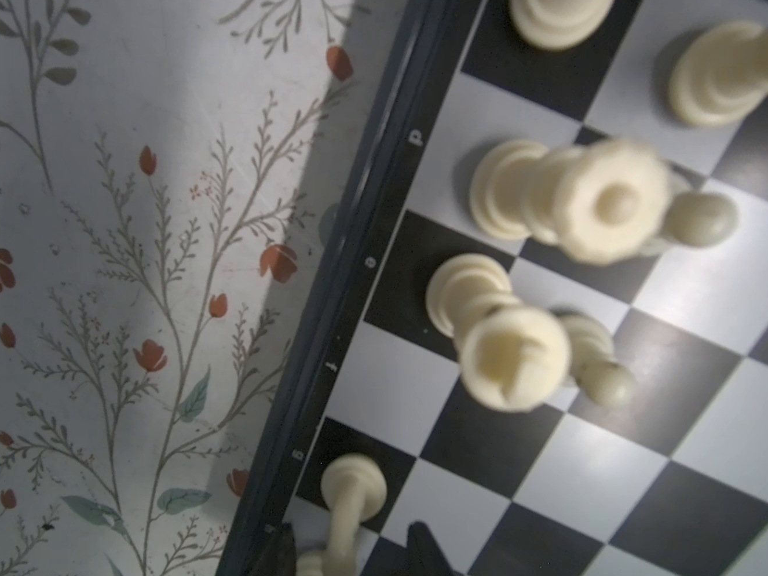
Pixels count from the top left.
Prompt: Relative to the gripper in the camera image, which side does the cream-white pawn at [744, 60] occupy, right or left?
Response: right

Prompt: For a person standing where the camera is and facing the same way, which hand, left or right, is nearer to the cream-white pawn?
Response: right

